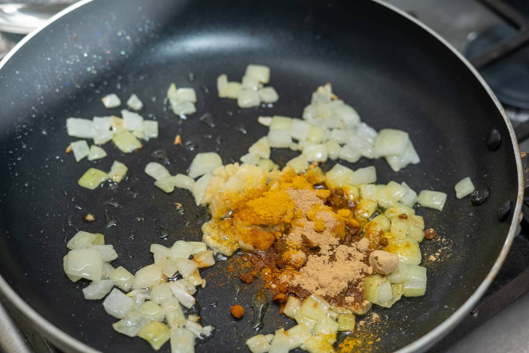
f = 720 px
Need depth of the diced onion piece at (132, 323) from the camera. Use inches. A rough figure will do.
Approx. 14 inches.
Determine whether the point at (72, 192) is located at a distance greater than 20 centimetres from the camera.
Yep.
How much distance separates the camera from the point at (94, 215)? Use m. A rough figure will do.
Approx. 0.39 metres.
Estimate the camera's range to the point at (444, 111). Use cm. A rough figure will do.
Approx. 44 centimetres.
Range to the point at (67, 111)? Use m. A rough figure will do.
Approx. 0.43 metres.
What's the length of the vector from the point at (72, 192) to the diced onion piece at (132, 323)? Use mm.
Approx. 91 millimetres.
